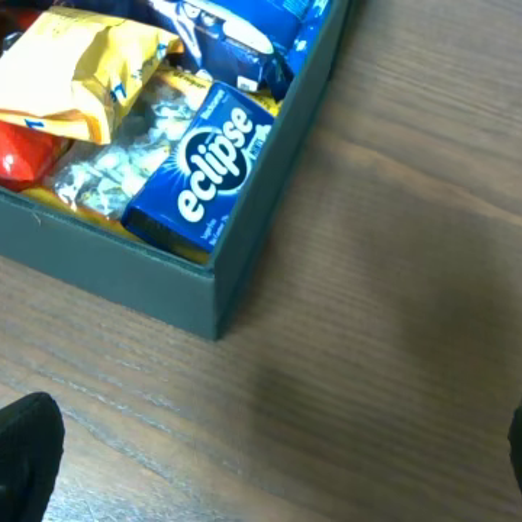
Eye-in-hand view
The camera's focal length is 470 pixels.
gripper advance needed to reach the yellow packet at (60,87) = 10.9 cm
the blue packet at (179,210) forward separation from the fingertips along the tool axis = 9.0 cm
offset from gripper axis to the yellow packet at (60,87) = 8.1 cm to the left, 5.7 cm up
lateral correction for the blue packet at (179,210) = 3.7 cm to the left
